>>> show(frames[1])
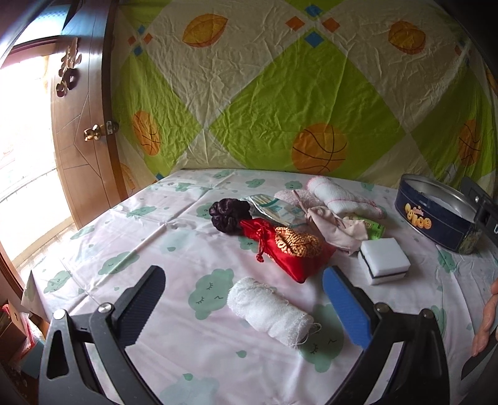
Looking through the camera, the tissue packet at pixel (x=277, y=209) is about 10.6 inches away.
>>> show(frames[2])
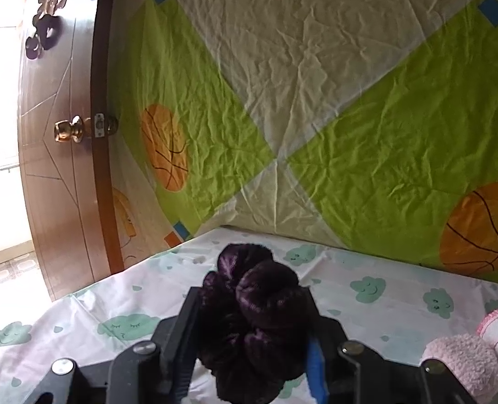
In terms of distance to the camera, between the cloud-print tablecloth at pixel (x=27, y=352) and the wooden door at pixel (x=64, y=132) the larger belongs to the wooden door.
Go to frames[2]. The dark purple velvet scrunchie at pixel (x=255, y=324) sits 3.5 inches from the camera.
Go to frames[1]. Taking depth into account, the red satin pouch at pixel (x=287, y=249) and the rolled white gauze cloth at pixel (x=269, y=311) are 3.0 inches apart.
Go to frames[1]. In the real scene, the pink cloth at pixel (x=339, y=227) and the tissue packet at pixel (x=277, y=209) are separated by 3.6 inches, point to point.
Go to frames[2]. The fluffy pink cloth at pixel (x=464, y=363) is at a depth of 5.4 inches.
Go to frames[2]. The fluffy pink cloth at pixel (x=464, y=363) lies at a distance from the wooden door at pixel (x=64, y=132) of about 29.8 inches.
